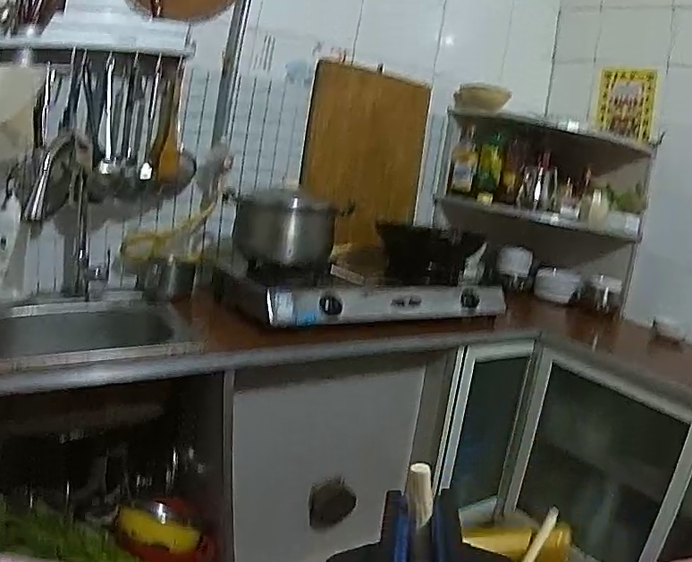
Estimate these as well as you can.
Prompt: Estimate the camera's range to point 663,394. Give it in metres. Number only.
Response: 1.15

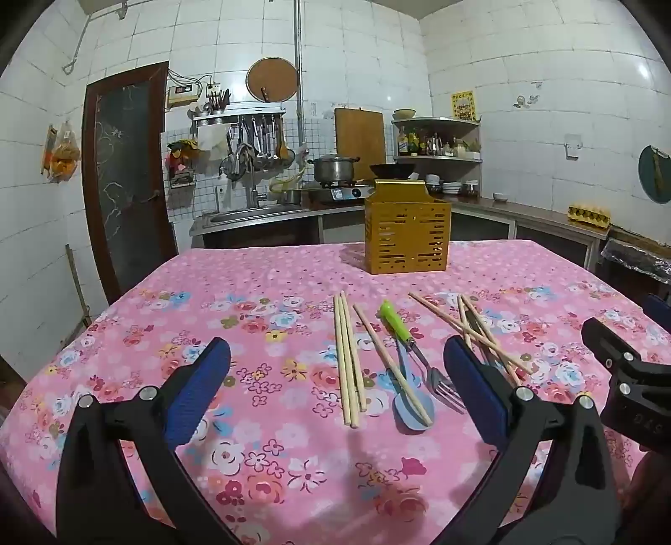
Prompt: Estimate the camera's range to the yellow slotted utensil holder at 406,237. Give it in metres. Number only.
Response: 0.45

